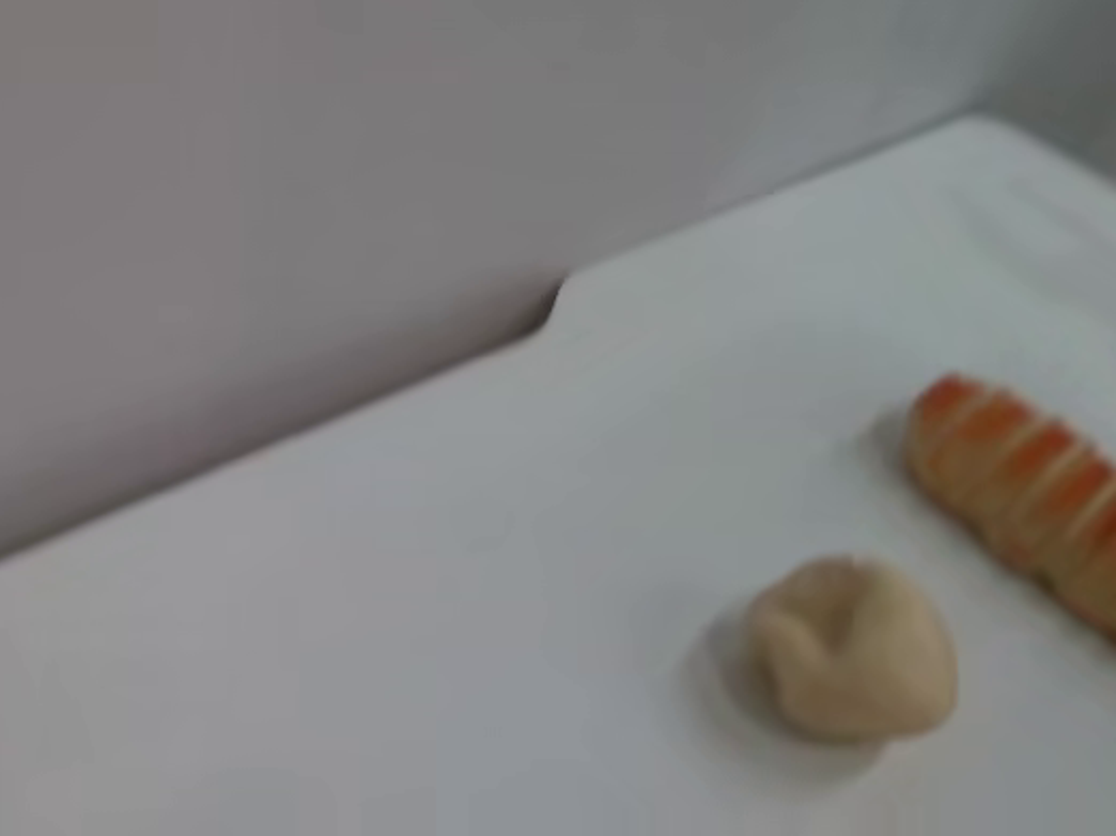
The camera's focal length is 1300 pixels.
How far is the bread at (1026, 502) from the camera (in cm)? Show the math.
True size ≈ 5.2 cm
Opposite edges: (990, 552), (1077, 433)
Apparent size = √((1077 - 990)² + (552 - 433)²) = 147 px
Distance = focal length × true size / apparent size = 1300 × 5.2 / 147 = 46.0 cm
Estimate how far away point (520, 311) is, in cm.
55.8
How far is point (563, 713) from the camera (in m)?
0.384
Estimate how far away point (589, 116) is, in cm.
50.5
